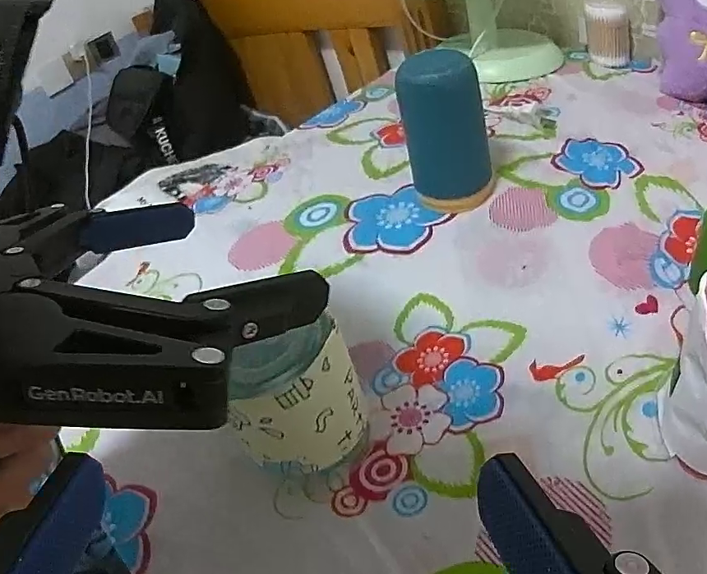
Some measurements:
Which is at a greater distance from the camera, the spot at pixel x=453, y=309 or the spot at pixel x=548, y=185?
the spot at pixel x=548, y=185
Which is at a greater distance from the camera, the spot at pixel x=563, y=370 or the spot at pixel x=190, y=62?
the spot at pixel x=190, y=62
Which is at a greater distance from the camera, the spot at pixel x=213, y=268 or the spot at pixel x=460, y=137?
the spot at pixel x=213, y=268
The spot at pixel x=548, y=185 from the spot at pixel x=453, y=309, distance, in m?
0.145 m
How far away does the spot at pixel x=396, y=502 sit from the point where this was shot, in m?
0.213 m
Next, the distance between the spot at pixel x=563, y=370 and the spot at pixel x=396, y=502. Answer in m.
0.108 m
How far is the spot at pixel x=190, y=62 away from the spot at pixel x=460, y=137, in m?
0.804 m
